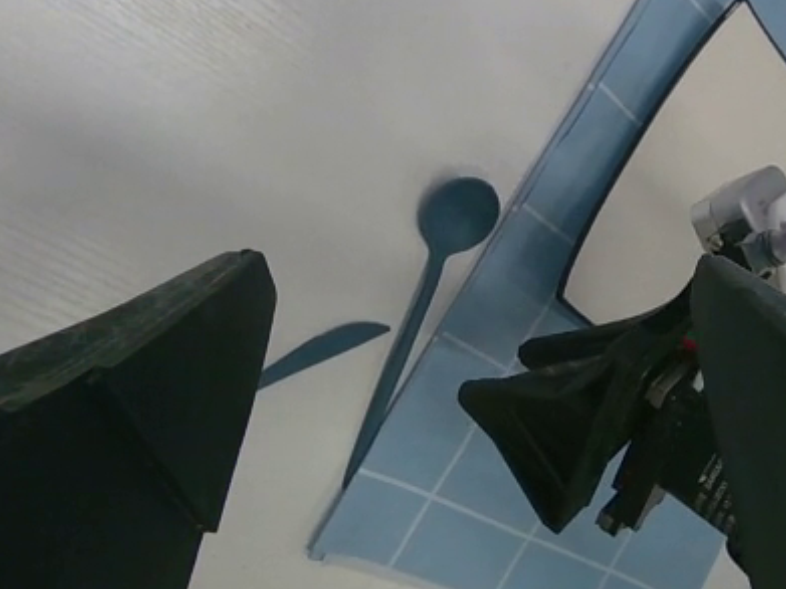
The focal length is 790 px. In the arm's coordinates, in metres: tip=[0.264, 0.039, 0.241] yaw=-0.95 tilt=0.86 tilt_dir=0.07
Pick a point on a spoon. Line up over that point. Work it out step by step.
Spoon: at (461, 210)
Going straight down, the gripper lands at: (222, 128)
Gap right in the picture ≈ 0.118 m
Gap up in the picture ≈ -0.050 m
Picture right, in the arm's axes = (cos(yaw), sin(yaw)) = (cos(-0.95), sin(-0.95)) = (0.582, -0.813)
Picture up, in the arm's axes = (-sin(yaw), cos(yaw)) = (0.813, 0.582)
Move = gap right × picture right + gap up × picture up = 0.118 × (0.582, -0.813) + (-0.050) × (0.813, 0.582) = (0.028, -0.125) m
New position = tip + move = (0.264, 0.039) + (0.028, -0.125) = (0.292, -0.086) m
Distance to move = √(0.028² + (-0.125)²) = 0.128 m
Lined up before the move (within 0.02 m)? 0.128 ≥ 0.02, so no
